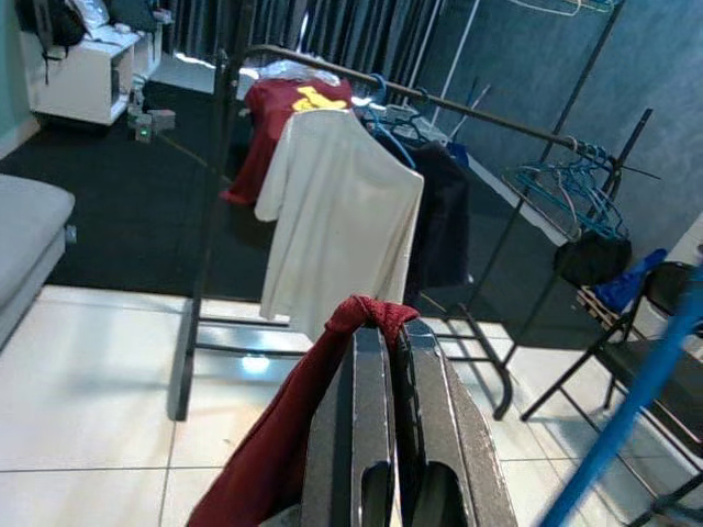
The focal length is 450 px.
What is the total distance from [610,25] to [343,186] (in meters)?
0.82

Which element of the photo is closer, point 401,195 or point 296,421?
point 296,421

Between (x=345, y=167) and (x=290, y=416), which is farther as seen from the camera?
(x=345, y=167)

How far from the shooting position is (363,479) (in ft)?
0.21

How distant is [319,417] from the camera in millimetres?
79

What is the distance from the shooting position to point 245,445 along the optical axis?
0.12 metres

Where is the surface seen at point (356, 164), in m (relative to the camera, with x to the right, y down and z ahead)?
(0.005, -0.216, 0.981)

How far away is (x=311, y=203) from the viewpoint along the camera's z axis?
3.679ft

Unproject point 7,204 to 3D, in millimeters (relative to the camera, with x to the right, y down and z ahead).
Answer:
(-844, -141, 1078)

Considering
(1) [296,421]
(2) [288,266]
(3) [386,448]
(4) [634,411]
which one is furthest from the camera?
(2) [288,266]

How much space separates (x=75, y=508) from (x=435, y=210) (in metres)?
0.96

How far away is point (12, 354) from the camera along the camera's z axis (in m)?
1.15

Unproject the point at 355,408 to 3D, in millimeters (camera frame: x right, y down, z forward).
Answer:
(0, 24, 73)

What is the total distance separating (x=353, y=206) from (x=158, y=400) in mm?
712

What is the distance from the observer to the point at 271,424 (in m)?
0.11

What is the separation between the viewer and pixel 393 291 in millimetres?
1013

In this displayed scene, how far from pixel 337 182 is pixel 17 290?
77.3 cm

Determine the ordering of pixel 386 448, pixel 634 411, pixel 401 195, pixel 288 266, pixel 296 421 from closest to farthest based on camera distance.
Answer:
pixel 386 448 < pixel 296 421 < pixel 634 411 < pixel 401 195 < pixel 288 266

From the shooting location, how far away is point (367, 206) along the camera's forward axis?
1014 mm

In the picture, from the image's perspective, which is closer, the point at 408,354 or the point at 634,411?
the point at 408,354

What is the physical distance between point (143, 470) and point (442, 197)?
35.36 inches

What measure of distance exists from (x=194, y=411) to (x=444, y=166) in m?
0.88

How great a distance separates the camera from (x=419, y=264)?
0.96m
